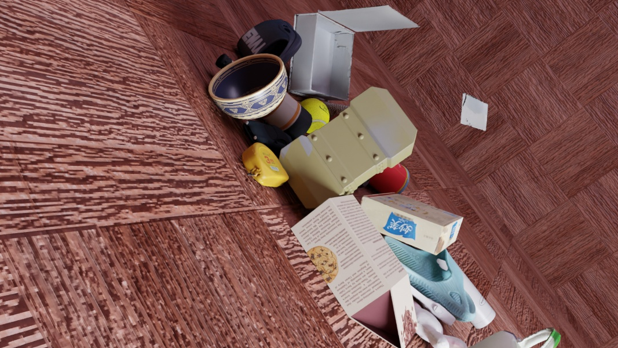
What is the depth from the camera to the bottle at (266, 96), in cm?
85.7
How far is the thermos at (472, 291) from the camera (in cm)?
110.2
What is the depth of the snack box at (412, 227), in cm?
98.2
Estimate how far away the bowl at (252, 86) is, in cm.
77.2
